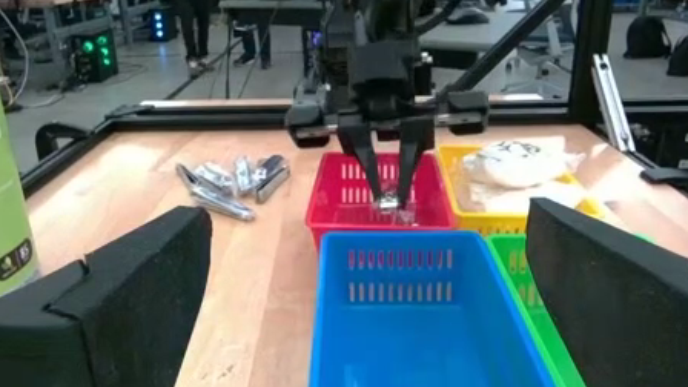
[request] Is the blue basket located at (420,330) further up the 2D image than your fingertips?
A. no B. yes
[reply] A.
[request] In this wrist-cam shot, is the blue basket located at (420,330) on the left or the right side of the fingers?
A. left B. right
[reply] B.
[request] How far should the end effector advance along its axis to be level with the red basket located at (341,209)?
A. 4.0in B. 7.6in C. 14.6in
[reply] C.
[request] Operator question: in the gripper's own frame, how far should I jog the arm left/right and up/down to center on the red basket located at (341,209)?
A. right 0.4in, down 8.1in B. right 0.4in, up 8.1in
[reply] A.
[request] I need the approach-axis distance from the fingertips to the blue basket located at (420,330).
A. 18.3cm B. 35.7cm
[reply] A.
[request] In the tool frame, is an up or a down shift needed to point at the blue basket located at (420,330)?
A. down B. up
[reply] A.
